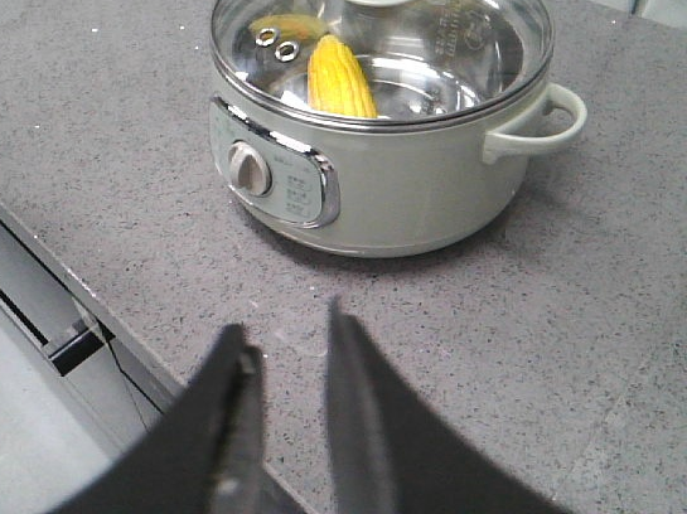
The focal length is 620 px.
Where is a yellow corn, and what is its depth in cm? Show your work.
Pixel: (338, 85)
Edge pixels: (308, 76), (364, 76)
Size in the image = 364 − 308 = 56 px
Physical size ≈ 4.4 cm
Distance = focal length × physical size / size in the image = 620 × 4.4 / 56 = 48.7 cm
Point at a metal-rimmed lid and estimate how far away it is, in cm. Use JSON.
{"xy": [450, 42], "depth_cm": 49.0}
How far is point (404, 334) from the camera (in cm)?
41.6
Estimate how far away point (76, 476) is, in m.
1.121
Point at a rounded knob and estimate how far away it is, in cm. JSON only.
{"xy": [248, 170], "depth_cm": 41.2}
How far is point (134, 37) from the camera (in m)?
0.707
